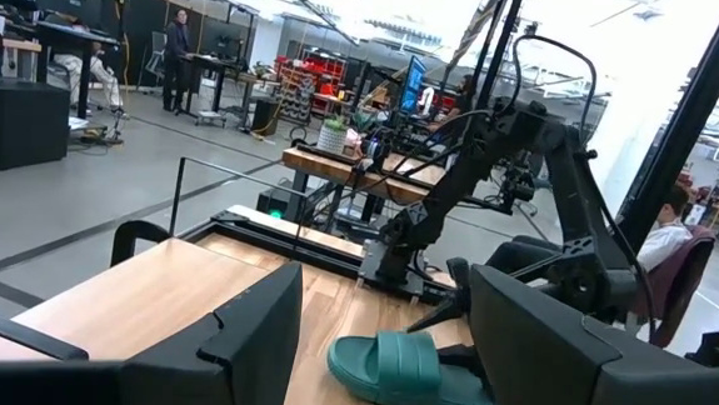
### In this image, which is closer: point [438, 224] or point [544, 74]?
point [438, 224]

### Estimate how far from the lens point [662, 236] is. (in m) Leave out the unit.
2.14

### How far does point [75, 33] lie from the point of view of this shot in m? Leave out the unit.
3.55

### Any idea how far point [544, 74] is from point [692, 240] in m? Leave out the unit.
3.15

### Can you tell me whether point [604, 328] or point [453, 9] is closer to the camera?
point [604, 328]

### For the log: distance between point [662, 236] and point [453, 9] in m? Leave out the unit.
3.73

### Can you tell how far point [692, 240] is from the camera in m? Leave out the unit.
2.04

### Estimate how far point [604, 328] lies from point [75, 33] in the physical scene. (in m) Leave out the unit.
4.57

